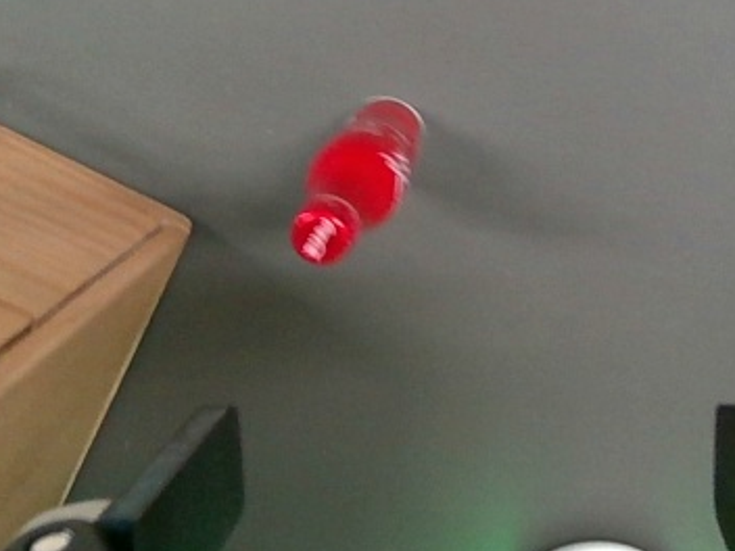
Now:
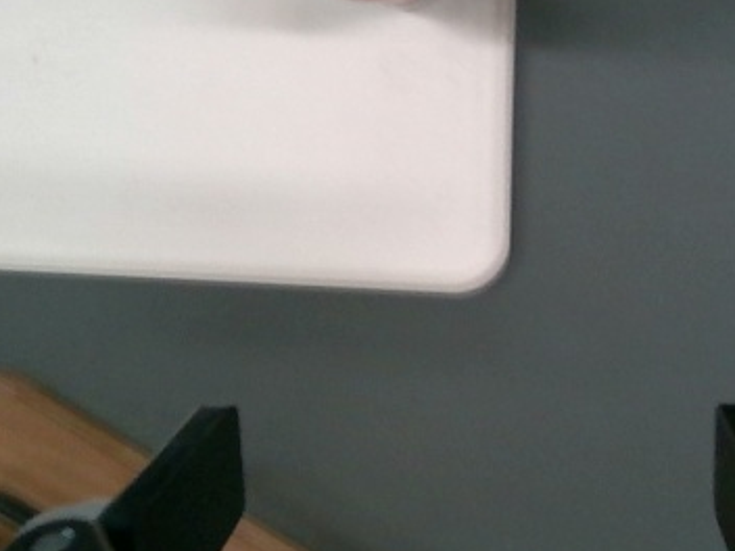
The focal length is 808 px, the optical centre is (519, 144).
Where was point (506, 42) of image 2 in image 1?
out of view
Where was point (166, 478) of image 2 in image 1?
on the gripper
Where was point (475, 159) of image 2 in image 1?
out of view
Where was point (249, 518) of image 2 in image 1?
[7, 124]
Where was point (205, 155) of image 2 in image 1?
out of view
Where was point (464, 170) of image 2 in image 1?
out of view
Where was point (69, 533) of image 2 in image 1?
on the gripper
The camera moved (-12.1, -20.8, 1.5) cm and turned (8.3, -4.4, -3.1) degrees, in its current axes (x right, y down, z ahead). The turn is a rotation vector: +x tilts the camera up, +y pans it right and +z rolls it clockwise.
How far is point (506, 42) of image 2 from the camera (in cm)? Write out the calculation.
In image 1: out of view, so can't triangulate
Depth by eye ≈ 49.3 cm
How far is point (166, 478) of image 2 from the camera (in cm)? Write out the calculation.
In image 1: it moves with the camera, so can't triangulate
Depth by eye ≈ 11.3 cm
